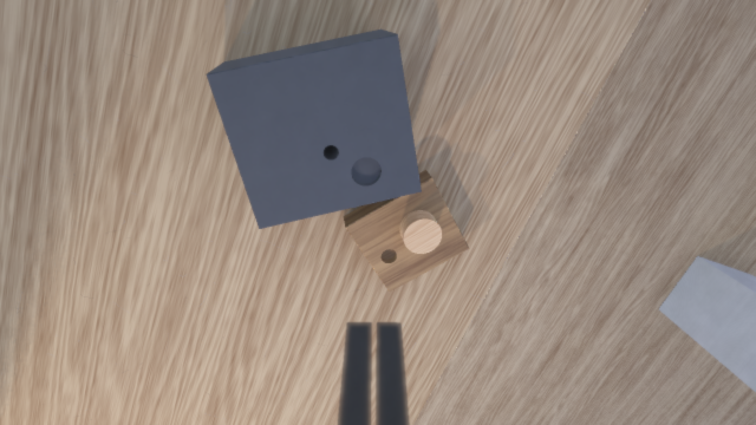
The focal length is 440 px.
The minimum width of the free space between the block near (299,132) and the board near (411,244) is 0.013 m.
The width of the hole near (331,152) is 0.008 m.
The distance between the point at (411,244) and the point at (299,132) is 0.110 m.
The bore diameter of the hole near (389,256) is 0.011 m.
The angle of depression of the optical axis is 64 deg.
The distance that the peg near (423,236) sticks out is 0.014 m.
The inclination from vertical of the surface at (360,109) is 90 deg.
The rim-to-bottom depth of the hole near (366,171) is 0.003 m.
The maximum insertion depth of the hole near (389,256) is 0.005 m.
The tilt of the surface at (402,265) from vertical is 89 deg.
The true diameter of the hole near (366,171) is 0.017 m.
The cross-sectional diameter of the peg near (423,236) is 0.026 m.
